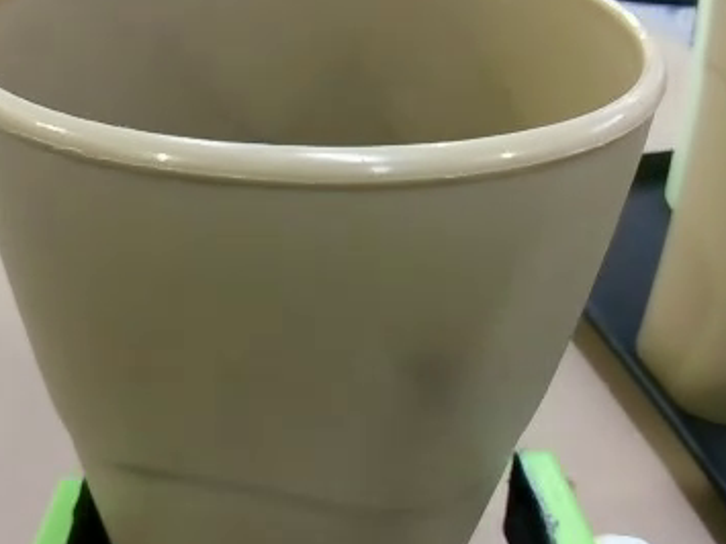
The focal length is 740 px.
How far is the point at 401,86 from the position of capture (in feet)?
0.390

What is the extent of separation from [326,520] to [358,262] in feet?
0.125

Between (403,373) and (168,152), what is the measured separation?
0.029 m

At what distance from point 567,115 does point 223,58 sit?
0.055 metres

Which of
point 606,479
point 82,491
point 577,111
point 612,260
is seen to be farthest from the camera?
point 612,260

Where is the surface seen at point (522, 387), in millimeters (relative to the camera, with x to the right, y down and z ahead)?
(17, 12, 79)

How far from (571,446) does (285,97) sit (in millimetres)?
166

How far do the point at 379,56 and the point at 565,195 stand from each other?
0.066 metres

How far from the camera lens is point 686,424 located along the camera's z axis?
0.795 ft

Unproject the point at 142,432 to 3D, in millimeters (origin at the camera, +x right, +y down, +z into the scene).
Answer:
(-22, 17, 72)

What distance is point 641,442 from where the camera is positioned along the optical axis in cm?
23.9

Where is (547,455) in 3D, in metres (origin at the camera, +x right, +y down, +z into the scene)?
(0.034, 0.033, 0.132)

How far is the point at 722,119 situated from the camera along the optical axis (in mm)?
199

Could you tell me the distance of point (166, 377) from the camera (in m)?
0.065

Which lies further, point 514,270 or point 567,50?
point 567,50

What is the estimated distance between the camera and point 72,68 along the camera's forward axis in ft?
0.319

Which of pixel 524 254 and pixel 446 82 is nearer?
pixel 524 254

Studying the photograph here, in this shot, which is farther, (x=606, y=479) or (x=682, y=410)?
(x=682, y=410)

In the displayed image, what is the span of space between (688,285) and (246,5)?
178 millimetres

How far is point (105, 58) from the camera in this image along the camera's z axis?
102 millimetres

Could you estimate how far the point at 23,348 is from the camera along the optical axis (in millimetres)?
251

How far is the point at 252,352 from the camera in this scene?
0.061 meters

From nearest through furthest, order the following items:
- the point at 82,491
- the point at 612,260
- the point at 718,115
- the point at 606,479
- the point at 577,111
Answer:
the point at 577,111, the point at 82,491, the point at 718,115, the point at 606,479, the point at 612,260
